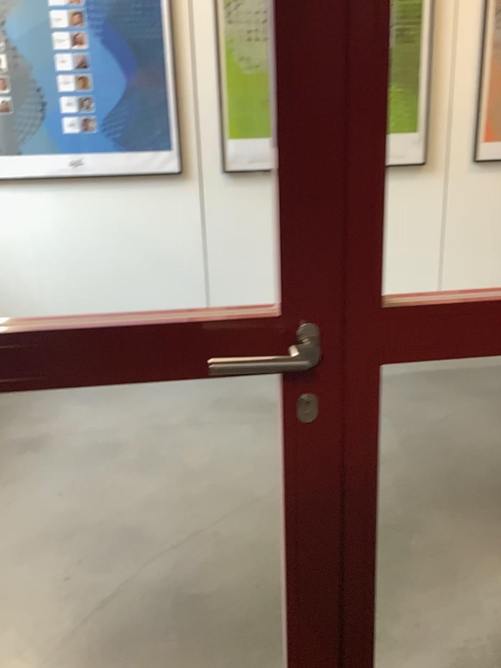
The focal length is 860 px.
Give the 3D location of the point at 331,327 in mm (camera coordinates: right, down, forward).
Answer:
(117, -10, 1241)

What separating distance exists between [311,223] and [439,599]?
1492 millimetres

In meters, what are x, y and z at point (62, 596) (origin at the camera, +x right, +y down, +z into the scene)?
(-0.53, 0.73, 2.41)

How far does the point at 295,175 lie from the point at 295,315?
0.65 ft

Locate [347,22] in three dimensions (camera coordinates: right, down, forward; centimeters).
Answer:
(12, -39, 110)

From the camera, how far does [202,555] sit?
256 cm

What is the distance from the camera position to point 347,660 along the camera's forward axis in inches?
57.4

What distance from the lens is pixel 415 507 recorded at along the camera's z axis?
2.76 metres

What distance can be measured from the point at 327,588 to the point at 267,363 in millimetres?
422

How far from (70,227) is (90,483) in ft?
4.40

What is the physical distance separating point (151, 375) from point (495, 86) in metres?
3.09

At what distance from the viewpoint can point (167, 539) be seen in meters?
2.66

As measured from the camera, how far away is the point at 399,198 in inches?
157

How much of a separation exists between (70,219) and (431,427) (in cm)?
182

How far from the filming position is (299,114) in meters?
1.14

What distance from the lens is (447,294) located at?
4.19ft

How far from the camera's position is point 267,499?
286 cm

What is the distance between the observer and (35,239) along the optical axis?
3868 millimetres
